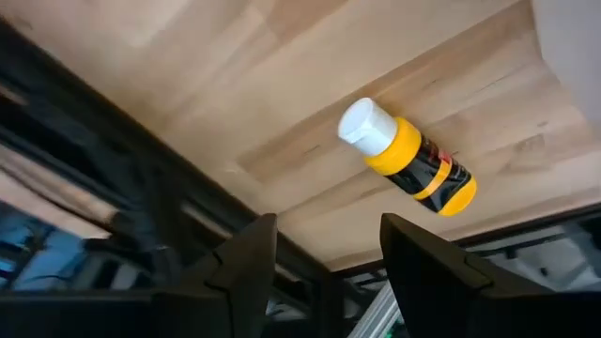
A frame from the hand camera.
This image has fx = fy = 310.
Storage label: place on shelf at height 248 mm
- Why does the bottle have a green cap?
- The cap on the bottle is actually white, not green.
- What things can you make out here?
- I can see a small bottle with a white cap, a wooden surface, two dark gripper fingers, black framework and a pale shape at the right edge.
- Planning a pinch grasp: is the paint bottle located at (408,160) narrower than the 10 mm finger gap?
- No.
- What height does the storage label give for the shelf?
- 248 mm
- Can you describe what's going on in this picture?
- A small yellow and black bottle with a white cap lies on its side on a light wooden surface. Two dark gripper fingers reach in from the bottom edge, and a blurry black frame runs along the left side. Something pale is partly visible at the right edge.
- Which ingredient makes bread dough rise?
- Yeast
